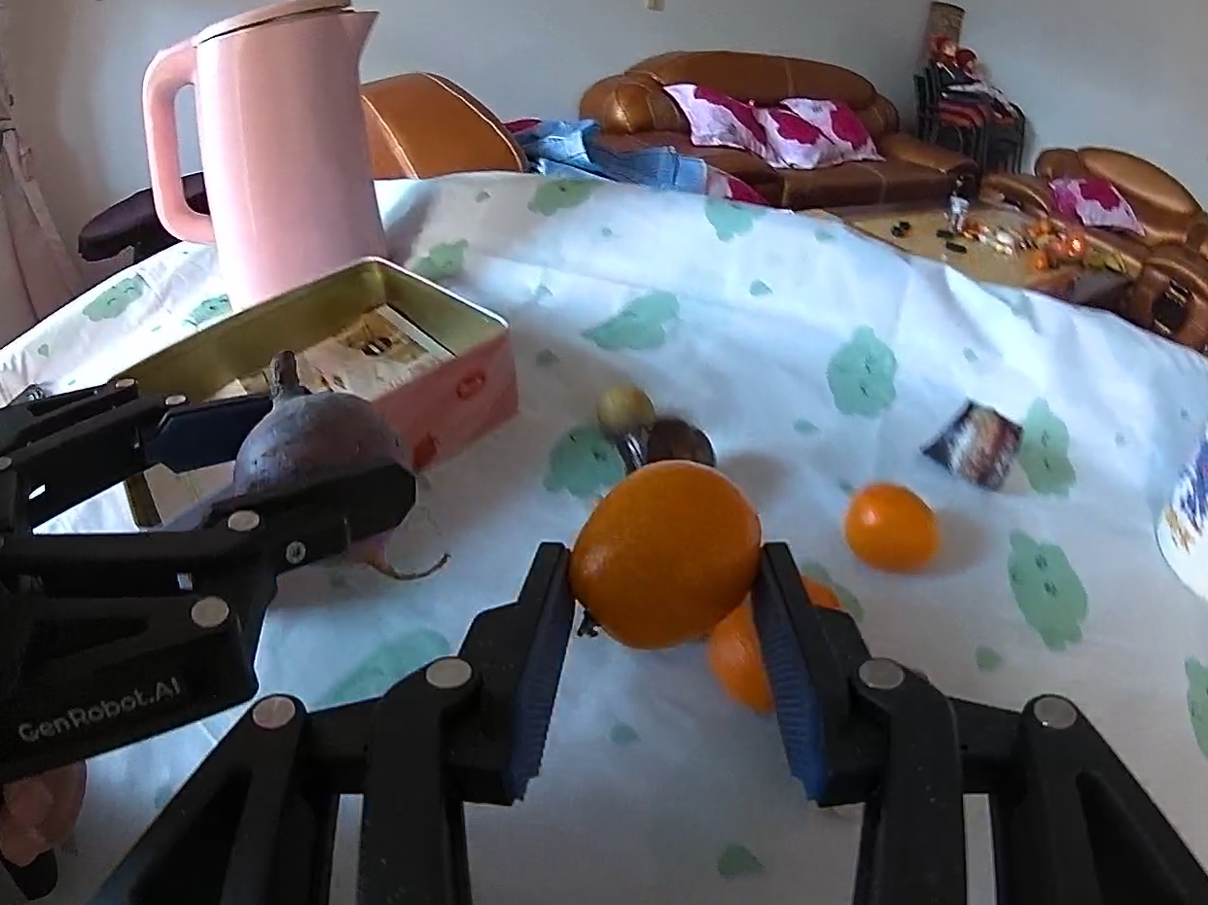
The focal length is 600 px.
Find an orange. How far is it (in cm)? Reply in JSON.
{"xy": [664, 559], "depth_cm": 10.5}
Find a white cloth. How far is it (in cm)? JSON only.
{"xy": [664, 861], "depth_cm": 13.4}
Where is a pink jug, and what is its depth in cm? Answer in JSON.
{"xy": [275, 76], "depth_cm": 28.2}
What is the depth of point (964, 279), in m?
0.353
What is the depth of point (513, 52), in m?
2.222
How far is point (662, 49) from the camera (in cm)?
258.2
